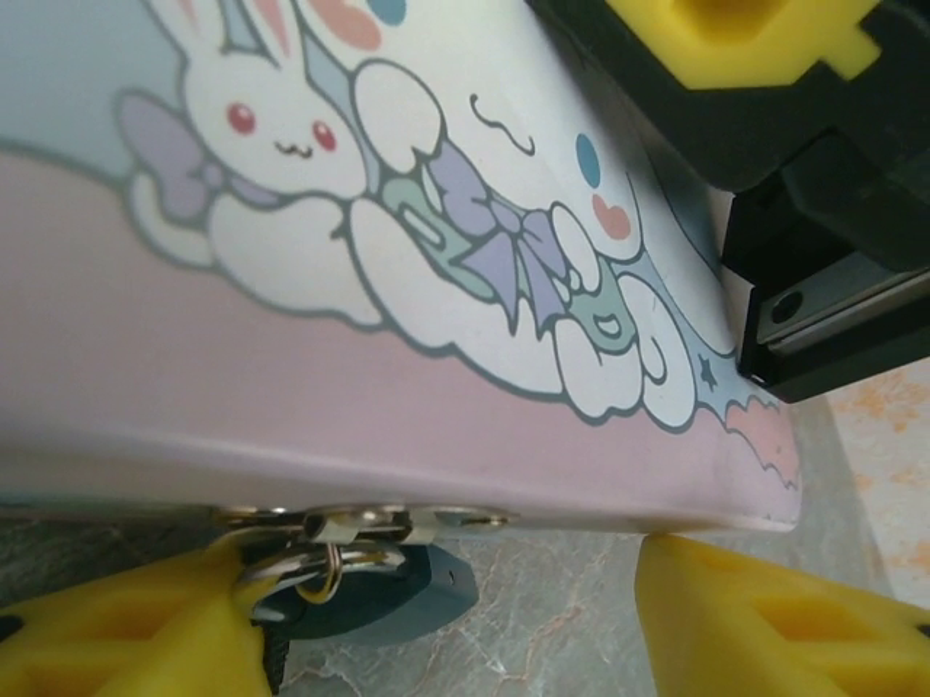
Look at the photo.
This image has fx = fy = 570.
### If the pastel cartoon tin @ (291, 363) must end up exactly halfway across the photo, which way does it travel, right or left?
right

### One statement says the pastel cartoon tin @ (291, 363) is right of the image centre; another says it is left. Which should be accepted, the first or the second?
the second

